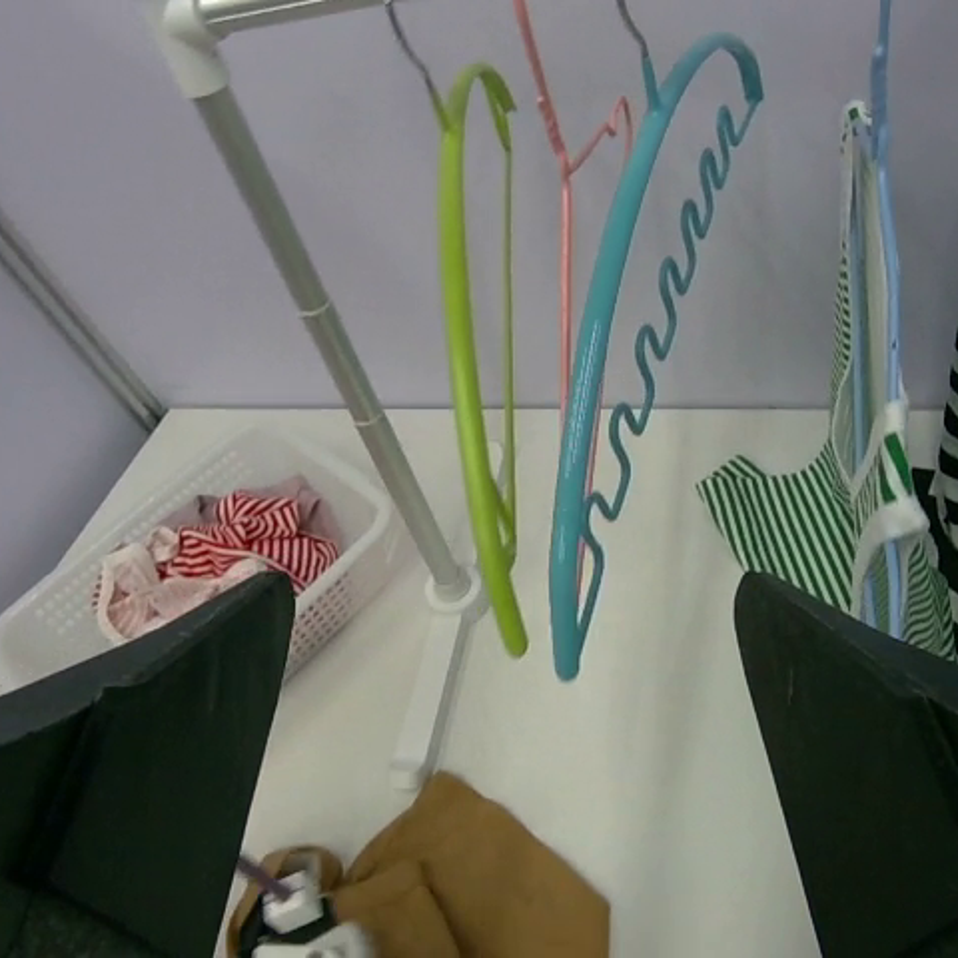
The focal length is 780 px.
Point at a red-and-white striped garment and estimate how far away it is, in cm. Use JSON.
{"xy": [254, 523], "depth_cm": 75.1}
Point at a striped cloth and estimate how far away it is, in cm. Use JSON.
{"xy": [813, 527], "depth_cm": 69.3}
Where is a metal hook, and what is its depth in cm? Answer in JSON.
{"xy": [422, 70], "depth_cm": 60.3}
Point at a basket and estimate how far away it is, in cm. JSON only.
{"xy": [48, 629], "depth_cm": 76.3}
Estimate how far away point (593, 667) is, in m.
0.665
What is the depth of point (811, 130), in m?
0.581
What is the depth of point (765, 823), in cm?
55.2
